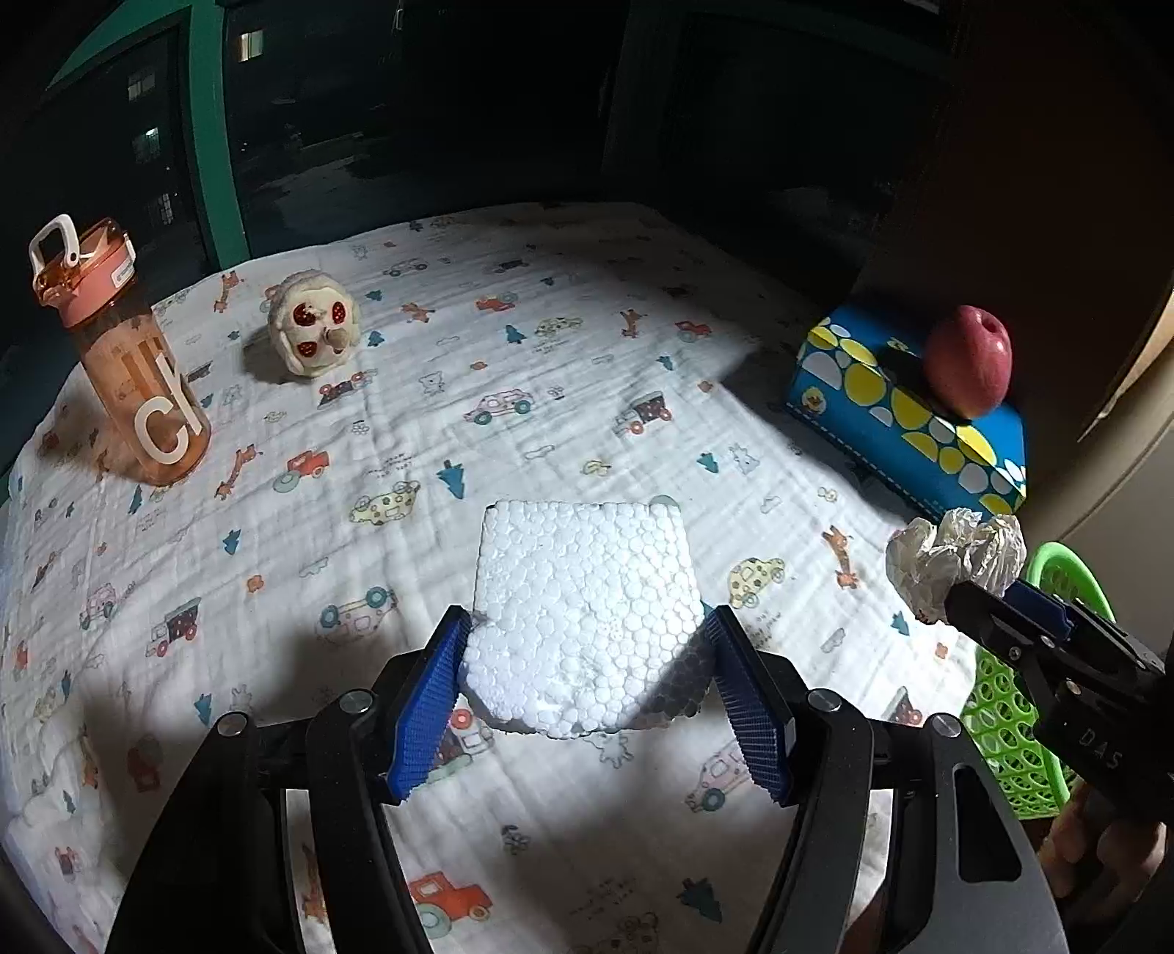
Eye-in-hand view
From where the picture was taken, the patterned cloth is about 38.0 cm away.
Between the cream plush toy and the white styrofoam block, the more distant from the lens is the cream plush toy.
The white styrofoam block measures 5.8 cm across.
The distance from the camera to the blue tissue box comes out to 26.5 cm.
